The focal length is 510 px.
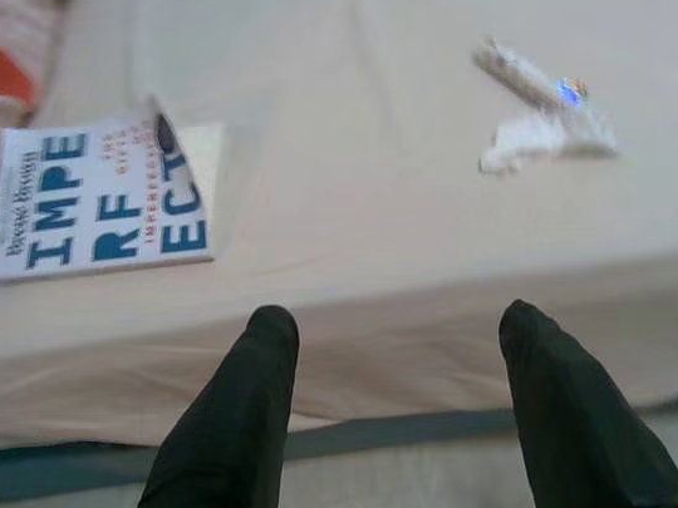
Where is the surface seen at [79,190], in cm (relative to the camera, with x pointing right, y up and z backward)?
(-22.3, 5.5, -44.9)

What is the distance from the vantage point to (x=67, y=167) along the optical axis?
459mm

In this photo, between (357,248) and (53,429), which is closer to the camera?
(357,248)

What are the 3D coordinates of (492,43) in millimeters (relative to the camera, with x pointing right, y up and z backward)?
(149, 205, -494)

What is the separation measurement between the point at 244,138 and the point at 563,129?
28.0 cm

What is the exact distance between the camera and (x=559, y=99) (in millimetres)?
442

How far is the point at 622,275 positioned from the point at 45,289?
18.02 inches

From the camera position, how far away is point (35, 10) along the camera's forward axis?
60.0cm

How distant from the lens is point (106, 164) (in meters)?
0.457

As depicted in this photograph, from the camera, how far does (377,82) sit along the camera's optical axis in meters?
0.488

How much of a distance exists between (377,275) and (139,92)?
0.323 m

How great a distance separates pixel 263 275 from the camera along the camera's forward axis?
0.399 meters

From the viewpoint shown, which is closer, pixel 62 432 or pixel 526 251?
pixel 526 251

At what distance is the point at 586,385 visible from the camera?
0.236 feet

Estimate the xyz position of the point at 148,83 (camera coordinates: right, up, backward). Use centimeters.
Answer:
(-19.4, 17.4, -53.4)

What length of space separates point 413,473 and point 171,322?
466mm

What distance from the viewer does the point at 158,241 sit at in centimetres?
42.1

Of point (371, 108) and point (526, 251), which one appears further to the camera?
point (371, 108)

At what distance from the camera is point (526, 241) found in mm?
384

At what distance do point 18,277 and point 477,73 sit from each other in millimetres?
440

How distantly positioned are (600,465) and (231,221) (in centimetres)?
38.7
